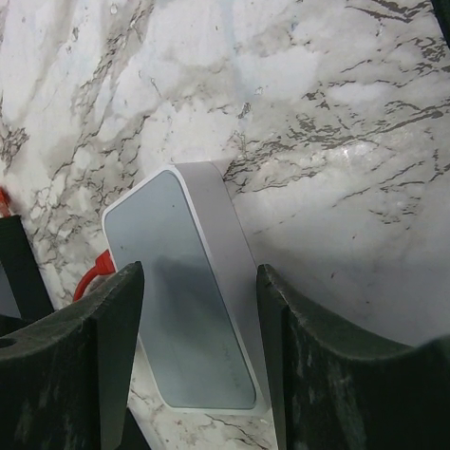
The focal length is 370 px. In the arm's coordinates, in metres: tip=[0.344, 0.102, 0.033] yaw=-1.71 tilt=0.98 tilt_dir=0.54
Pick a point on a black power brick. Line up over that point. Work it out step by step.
Black power brick: pixel (3, 250)
Spot straight below the gripper: (199, 273)
Gap right in the image ≈ -0.233 m
Gap up in the image ≈ -0.024 m (measured in the arm's xy plane; from this camera angle, the point appears above the landing spot)
Image right, in the arm's axes = (cos(yaw), sin(yaw)) = (cos(-1.71), sin(-1.71)) = (-0.139, -0.990)
Image up, in the arm's axes = (-sin(yaw), cos(yaw)) = (0.990, -0.139)
Move = gap right × image right + gap up × image up = -0.233 × (-0.139, -0.990) + (-0.024) × (0.990, -0.139) = (0.009, 0.234) m
New position = tip + move = (0.344, 0.102) + (0.009, 0.234) = (0.353, 0.336) m
Length of the move = √(0.009² + 0.234²) = 0.234 m
Lined up already (within 0.02 m)? 0.234 ≥ 0.02, so no
